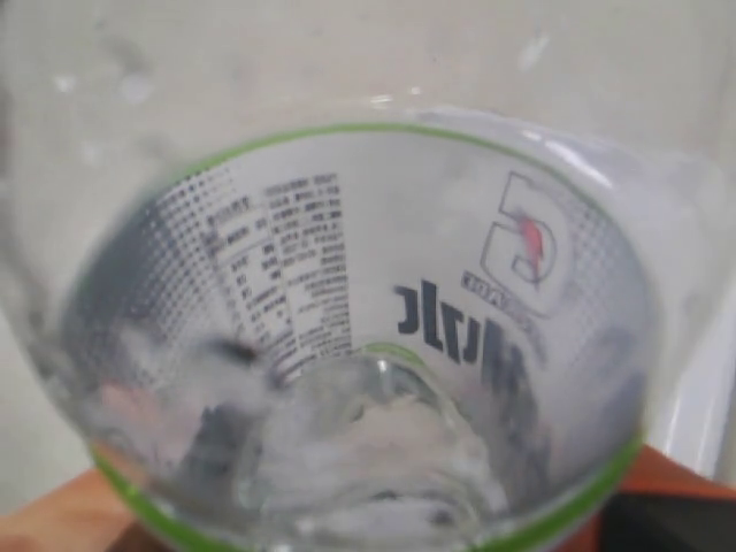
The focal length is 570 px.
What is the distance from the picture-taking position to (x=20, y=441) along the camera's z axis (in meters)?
0.301

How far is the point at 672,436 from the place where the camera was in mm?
237

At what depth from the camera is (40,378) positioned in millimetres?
319

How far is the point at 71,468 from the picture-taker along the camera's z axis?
28.7 cm

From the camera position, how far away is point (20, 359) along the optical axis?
32.8 centimetres

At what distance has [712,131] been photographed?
33.6 centimetres

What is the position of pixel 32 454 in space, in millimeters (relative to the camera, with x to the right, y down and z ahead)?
(-172, 104, 296)

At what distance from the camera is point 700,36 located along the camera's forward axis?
0.353 m

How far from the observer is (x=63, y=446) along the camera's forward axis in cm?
29.4

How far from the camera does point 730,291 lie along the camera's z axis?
0.265m
